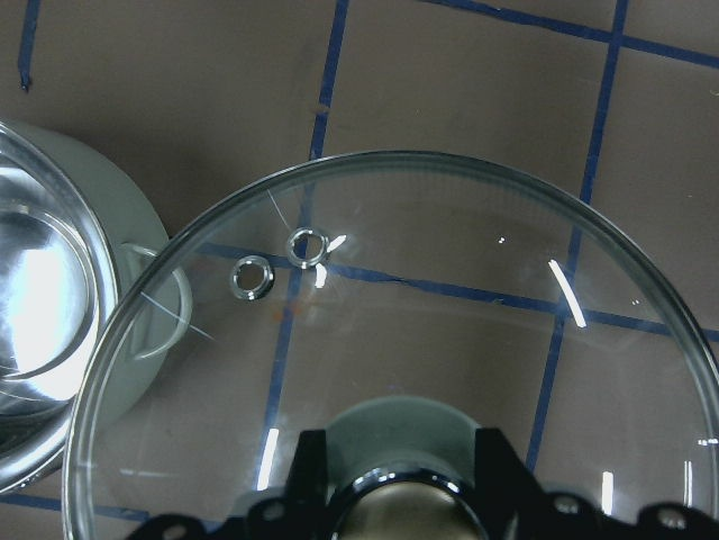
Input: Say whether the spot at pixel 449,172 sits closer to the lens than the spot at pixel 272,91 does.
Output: yes
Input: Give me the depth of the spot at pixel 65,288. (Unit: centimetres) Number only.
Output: 38.8
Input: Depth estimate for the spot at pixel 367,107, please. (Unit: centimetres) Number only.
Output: 43.2
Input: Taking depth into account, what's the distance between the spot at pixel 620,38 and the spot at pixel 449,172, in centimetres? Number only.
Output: 34.3
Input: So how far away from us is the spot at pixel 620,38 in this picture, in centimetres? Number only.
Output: 44.2
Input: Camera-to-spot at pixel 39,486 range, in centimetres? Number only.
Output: 43.6
